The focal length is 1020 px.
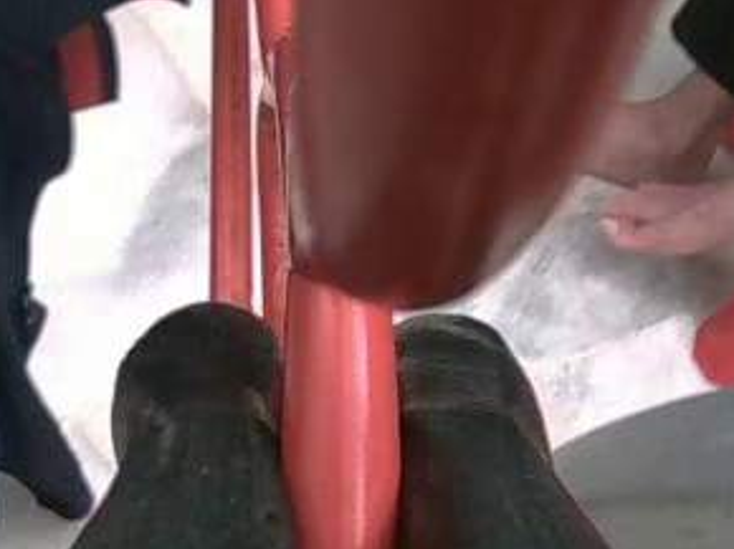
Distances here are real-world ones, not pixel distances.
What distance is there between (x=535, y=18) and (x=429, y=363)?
0.106 ft

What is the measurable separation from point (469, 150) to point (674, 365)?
0.942 m

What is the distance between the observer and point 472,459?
0.071m

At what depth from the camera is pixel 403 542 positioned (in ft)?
0.224

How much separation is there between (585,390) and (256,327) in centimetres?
88.9

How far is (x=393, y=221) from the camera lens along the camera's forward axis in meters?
0.087

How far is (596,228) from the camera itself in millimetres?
1039

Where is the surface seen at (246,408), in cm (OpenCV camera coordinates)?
(-0.9, 1.0, 7.4)

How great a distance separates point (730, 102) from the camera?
98.6 cm

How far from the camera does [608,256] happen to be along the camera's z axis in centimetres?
102.7

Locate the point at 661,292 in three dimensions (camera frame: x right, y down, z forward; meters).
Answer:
(0.283, 0.019, 1.026)

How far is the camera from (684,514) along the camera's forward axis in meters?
0.355

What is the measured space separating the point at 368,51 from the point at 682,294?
3.261ft

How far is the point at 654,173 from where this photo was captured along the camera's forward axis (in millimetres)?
1037

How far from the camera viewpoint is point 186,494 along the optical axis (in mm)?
63

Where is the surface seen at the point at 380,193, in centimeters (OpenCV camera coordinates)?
(0.1, -0.7, 8.6)

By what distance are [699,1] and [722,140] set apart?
0.174 meters
